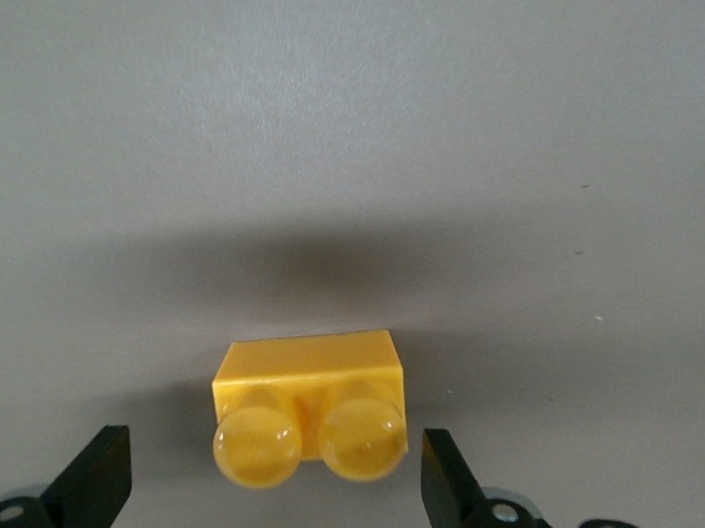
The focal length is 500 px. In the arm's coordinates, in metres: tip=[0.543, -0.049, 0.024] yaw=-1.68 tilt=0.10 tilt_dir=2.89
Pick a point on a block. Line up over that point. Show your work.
Block: pixel (307, 397)
Spot straight below the gripper: (278, 440)
Gap right in the picture: about 0.010 m
Gap up in the picture: about 0.013 m
Picture right, in the arm's axes = (cos(yaw), sin(yaw)) = (cos(-1.68), sin(-1.68)) = (-0.109, -0.994)
Picture up, in the arm's axes = (-sin(yaw), cos(yaw)) = (0.994, -0.109)
Move = gap right * picture right + gap up * picture up = 0.010 * (-0.109, -0.994) + 0.013 * (0.994, -0.109) = (0.012, -0.011) m
New position = tip + move = (0.543, -0.049) + (0.012, -0.011) = (0.555, -0.060) m
Length of the move = sqrt(0.012^2 + (-0.011)^2) = 0.016 m
Lined up already (within 0.02 m)? 0.016 < 0.02, so yes
